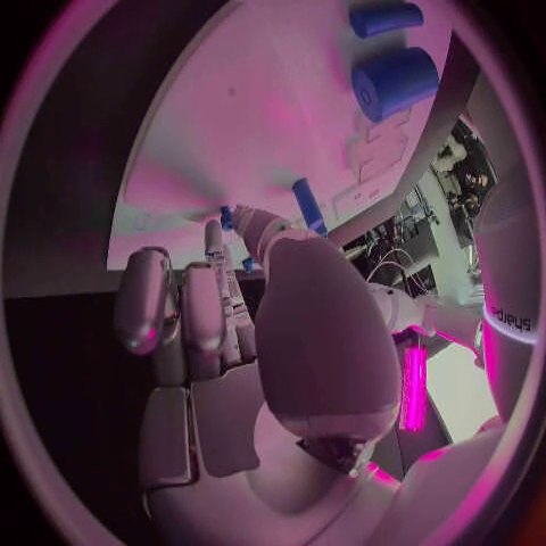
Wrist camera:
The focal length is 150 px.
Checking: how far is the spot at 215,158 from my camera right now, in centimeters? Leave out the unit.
8.9
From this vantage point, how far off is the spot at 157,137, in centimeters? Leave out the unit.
5.7
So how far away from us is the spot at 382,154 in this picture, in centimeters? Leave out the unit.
12.3
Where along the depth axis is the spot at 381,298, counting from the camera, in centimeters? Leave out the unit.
31.4
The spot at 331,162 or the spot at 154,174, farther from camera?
spot at 331,162
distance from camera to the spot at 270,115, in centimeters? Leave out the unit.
7.7
